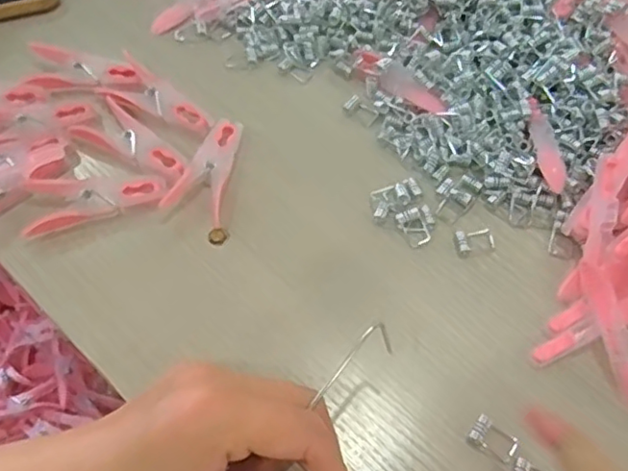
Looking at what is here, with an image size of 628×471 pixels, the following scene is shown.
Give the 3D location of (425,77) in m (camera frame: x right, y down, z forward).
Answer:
(0.076, -0.107, 0.406)

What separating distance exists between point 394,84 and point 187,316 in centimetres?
20.6

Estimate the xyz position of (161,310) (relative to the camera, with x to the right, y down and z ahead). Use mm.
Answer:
(-82, 41, 332)

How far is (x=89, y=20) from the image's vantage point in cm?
45.8

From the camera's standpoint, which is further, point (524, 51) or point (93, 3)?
point (93, 3)

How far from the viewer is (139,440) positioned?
0.239 metres

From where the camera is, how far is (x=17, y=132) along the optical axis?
0.380 metres

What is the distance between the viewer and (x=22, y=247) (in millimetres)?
348

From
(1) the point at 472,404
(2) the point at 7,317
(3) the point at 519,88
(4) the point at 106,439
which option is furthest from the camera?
(2) the point at 7,317

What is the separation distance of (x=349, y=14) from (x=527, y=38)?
0.129 m

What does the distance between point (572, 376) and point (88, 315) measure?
0.258 meters

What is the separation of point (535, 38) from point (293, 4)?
175 millimetres

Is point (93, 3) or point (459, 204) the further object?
point (93, 3)

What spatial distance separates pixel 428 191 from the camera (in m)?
0.371

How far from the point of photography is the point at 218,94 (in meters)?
0.414

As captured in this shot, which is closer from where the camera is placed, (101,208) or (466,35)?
(101,208)

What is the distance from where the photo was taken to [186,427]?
0.763 ft

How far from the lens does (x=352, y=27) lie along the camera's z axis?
1.447ft

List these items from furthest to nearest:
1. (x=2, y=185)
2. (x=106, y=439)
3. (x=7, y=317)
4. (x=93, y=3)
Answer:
(x=7, y=317)
(x=93, y=3)
(x=2, y=185)
(x=106, y=439)

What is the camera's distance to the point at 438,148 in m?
0.382

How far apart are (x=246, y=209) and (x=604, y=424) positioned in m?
0.227

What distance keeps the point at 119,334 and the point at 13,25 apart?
26.3cm

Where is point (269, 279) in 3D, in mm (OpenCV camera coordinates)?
(-25, 25, 343)
